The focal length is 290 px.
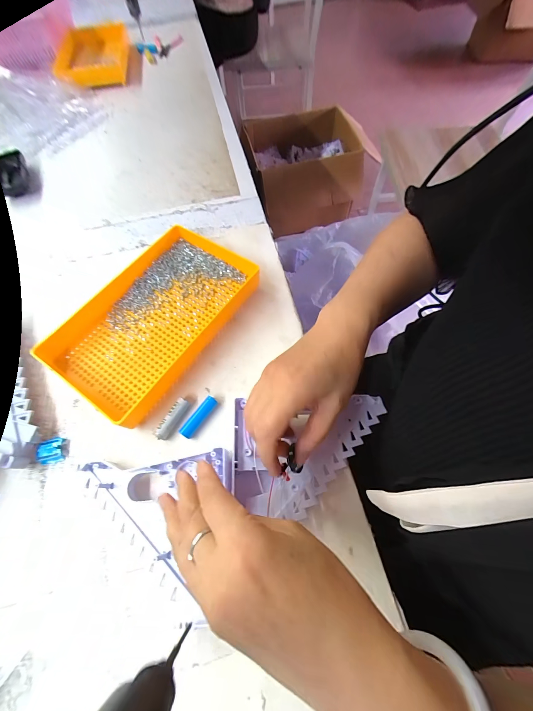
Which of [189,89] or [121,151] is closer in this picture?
[121,151]

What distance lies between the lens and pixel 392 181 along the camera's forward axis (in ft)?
3.862

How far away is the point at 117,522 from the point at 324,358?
0.815ft

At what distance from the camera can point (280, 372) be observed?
0.236 metres

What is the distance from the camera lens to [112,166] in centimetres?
53.1

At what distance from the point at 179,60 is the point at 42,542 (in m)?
0.985

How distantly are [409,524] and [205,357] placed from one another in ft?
0.847

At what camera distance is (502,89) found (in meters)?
1.843

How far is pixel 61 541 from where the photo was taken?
0.914ft

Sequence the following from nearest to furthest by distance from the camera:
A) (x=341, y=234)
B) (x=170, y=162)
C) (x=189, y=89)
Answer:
1. (x=170, y=162)
2. (x=189, y=89)
3. (x=341, y=234)

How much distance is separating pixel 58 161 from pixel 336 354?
649 mm

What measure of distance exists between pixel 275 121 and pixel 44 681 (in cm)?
157.2

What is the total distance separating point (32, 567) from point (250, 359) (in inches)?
11.24

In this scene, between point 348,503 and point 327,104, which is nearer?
point 348,503

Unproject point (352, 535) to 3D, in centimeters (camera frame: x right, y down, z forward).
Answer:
(8.0, 16.6, 27.2)

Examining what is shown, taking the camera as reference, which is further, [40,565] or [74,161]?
[74,161]

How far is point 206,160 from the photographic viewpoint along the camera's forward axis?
20.68 inches

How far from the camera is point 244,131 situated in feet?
3.993

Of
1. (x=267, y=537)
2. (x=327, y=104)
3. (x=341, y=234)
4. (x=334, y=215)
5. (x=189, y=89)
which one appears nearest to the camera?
(x=267, y=537)

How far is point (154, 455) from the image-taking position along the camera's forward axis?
1.028ft

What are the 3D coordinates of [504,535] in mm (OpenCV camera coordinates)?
(130, 99, 161)

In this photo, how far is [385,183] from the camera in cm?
118.5

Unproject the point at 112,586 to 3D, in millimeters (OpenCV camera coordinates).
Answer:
(-137, 206, 262)
